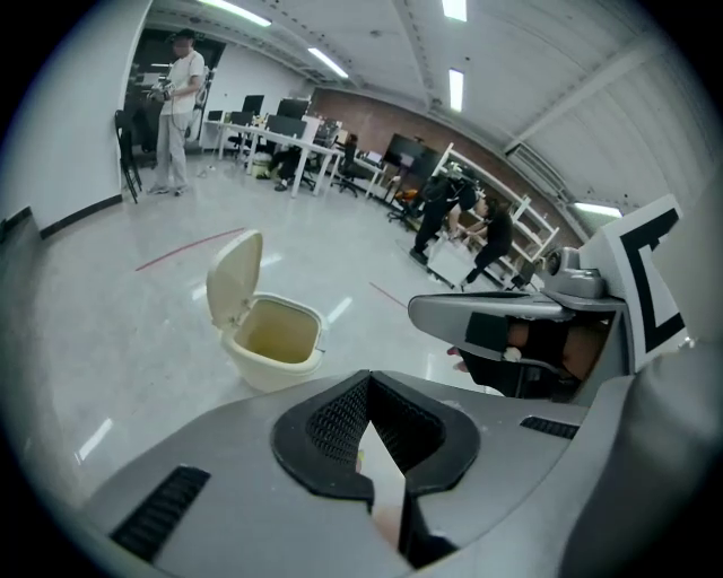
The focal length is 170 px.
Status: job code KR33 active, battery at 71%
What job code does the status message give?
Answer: KR33
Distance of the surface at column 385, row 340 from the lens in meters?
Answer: Around 1.05 m.
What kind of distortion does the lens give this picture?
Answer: Fisheye, with curved lines and dark corners
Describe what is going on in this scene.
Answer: A gripper in the foreground holds a thin, pale, flat item between its black jaws, with an open cream bin on the shiny floor ahead. Behind it is an office-like room with desks, monitors and shelving. One person stands by a doorway at the left, and others are bent over near the shelves.
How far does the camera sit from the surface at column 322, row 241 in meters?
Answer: Roughly 1.54 m.
